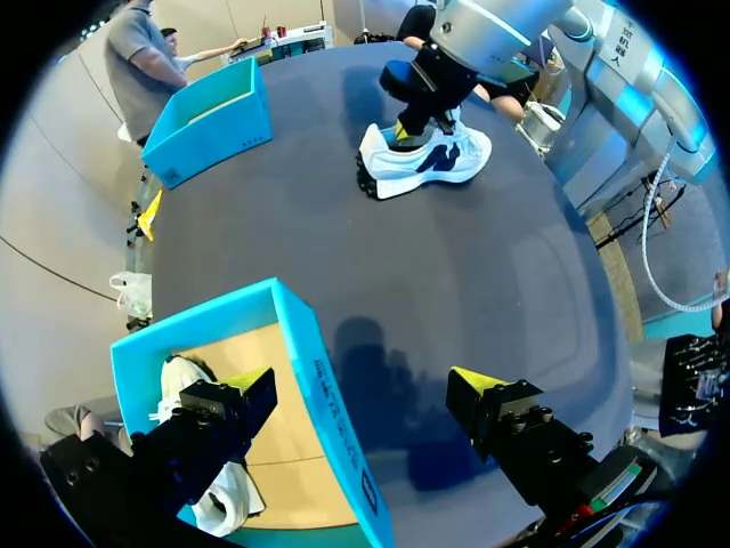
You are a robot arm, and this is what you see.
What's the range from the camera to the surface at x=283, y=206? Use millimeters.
403

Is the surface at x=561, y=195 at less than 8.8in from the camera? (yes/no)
no

